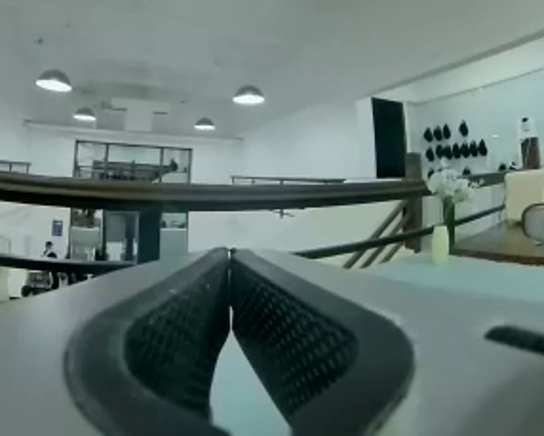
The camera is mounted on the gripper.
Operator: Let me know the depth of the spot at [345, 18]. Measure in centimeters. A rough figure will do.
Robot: 332 cm
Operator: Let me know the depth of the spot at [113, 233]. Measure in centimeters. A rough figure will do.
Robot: 655 cm
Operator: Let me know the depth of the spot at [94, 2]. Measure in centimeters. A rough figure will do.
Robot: 238 cm
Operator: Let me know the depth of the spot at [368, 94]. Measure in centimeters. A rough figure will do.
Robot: 353 cm
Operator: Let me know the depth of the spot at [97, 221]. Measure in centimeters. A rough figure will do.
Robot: 636 cm
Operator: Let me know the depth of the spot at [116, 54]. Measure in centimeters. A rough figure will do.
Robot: 363 cm
